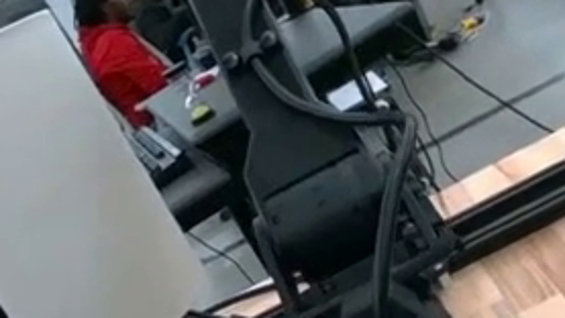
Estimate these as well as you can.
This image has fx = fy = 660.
> How far is the spot at x=386, y=43 from me, looking through this camera?
118 cm
> Which would the camera see as farther away: the spot at x=355, y=123 or the spot at x=376, y=308?
The spot at x=355, y=123
> please estimate depth for the spot at x=88, y=206
49 cm
> What is the depth value of the spot at x=270, y=176?
33 cm
> Estimate the camera's range to the spot at x=168, y=182.
123 cm
